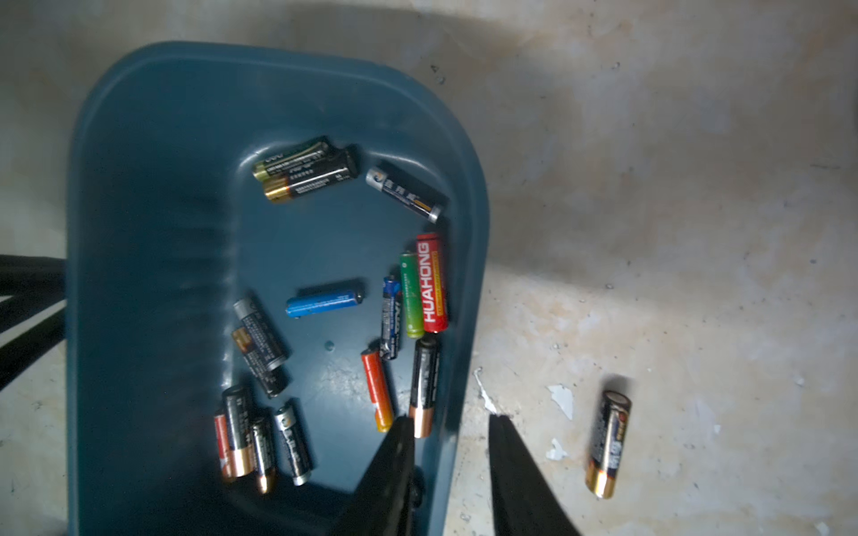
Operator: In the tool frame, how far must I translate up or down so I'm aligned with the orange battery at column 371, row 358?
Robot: 2.9cm down
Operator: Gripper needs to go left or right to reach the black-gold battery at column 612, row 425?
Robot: right
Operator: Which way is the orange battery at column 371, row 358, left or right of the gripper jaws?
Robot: left
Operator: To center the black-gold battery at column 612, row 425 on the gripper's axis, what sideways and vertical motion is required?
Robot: 8.2cm right, 4.6cm down
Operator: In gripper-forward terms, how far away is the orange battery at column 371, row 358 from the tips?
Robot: approximately 6.4cm
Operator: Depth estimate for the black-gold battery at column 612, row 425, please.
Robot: approximately 14.9cm
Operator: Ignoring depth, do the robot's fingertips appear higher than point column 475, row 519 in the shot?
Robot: yes
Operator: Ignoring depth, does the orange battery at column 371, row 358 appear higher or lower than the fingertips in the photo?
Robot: higher
